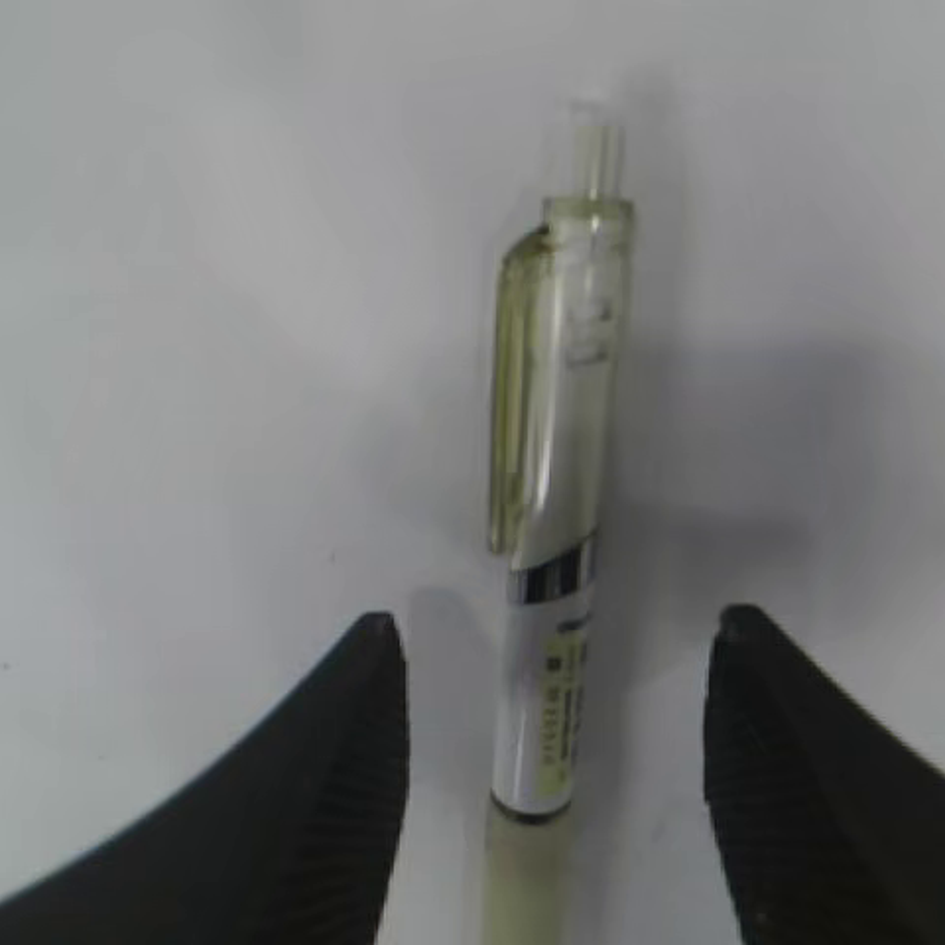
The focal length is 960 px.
how much sideways and how much vertical for the gripper to target the pen @ (x=556, y=571)
Give it in inches.
0.0 inches right; 0.2 inches up
How far ahead, along the approach direction, is the pen @ (x=556, y=571) from the gripper fingers, in inches?
0.3 inches
